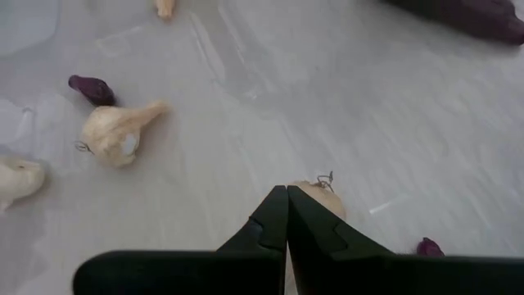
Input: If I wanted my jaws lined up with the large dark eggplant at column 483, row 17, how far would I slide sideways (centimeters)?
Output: 16 centimeters to the right, more or less.
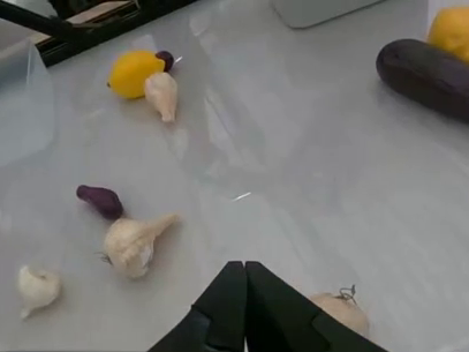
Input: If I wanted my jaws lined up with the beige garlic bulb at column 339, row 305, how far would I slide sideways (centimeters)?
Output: 6 centimeters to the right, more or less.
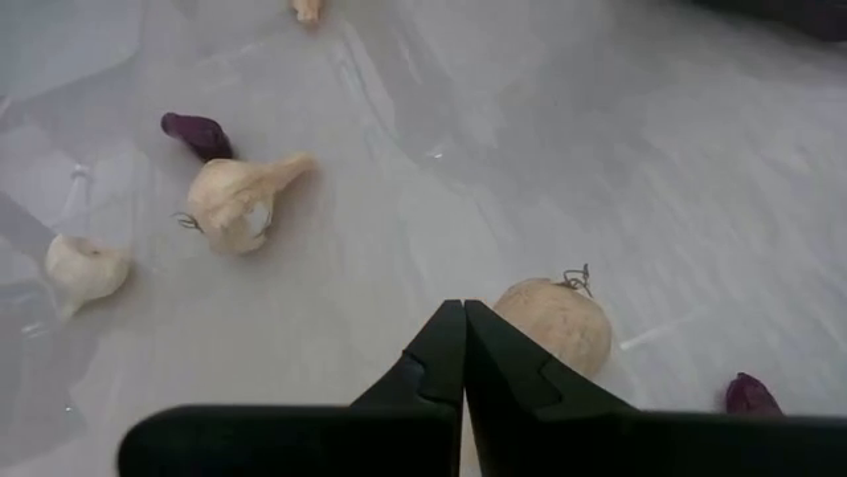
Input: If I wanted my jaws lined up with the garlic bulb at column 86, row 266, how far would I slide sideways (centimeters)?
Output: 17 centimeters to the left, more or less.
